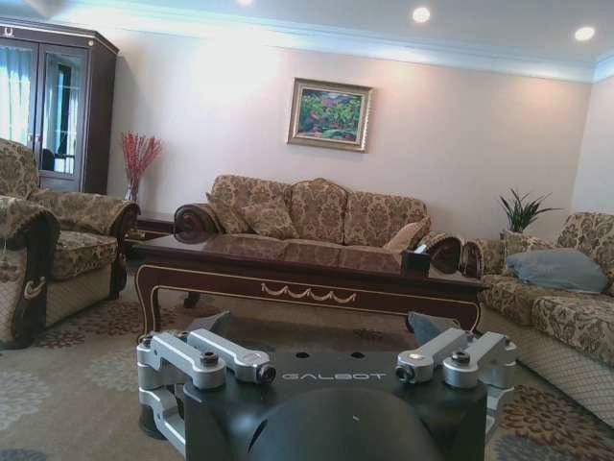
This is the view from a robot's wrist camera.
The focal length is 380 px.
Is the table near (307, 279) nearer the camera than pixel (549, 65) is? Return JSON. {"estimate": true}
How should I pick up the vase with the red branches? Gently, keeping it upright
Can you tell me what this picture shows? A robot's gripper faces a living room with ornate upholstered sofas, a dark wooden coffee table, a framed painting and some plants.
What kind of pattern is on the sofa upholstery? An ornate floral pattern
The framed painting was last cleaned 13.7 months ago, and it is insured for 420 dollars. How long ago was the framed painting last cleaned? The framed painting was last cleaned 13.7 months ago.
